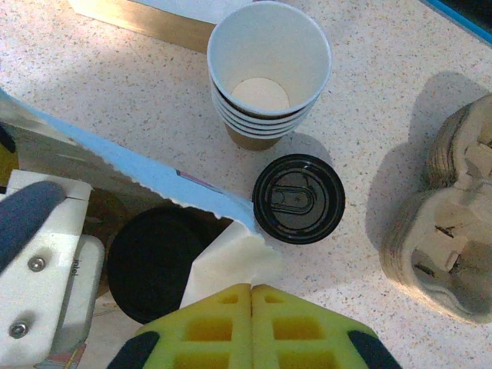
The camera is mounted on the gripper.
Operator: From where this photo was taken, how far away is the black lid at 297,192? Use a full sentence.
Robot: The distance between the lens and the black lid at 297,192 is 31.3 cm.
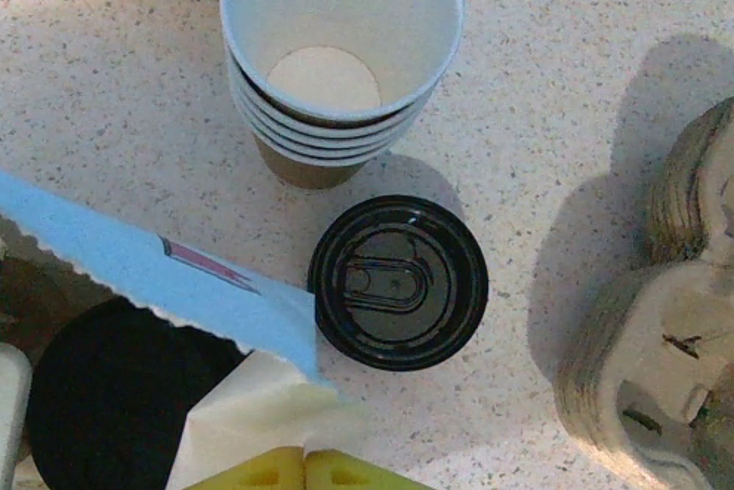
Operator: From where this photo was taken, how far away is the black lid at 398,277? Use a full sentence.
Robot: The distance between the lens and the black lid at 398,277 is 30.9 cm.
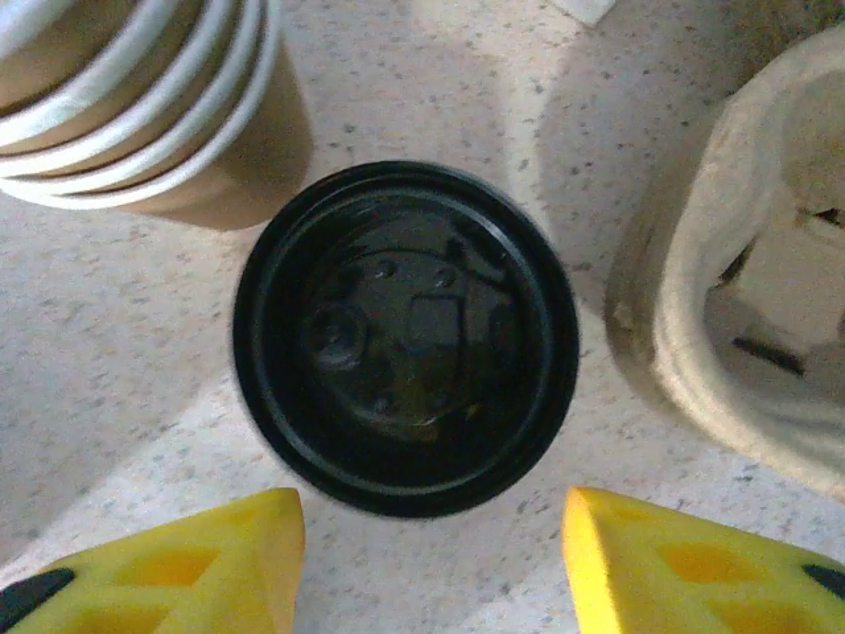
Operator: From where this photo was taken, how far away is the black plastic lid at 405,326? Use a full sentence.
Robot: The distance between the lens and the black plastic lid at 405,326 is 14.9 cm.
